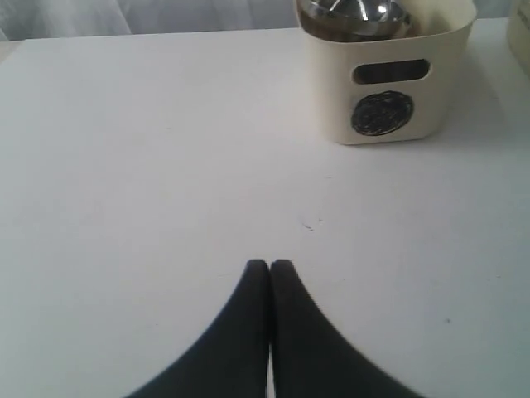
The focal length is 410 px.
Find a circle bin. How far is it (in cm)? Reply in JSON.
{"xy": [382, 90], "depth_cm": 43.4}
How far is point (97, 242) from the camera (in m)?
0.443
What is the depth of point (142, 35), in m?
0.808
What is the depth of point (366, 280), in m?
0.377
